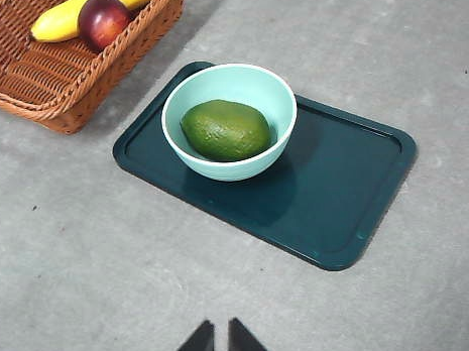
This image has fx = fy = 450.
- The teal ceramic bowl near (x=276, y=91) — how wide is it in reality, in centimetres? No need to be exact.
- 12 centimetres
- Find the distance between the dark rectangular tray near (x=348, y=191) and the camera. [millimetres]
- 414 millimetres
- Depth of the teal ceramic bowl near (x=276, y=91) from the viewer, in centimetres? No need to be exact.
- 42 centimetres
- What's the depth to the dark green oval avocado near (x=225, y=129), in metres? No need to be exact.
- 0.40 metres
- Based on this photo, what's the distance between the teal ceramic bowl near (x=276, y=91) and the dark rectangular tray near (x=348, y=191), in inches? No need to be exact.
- 4 inches
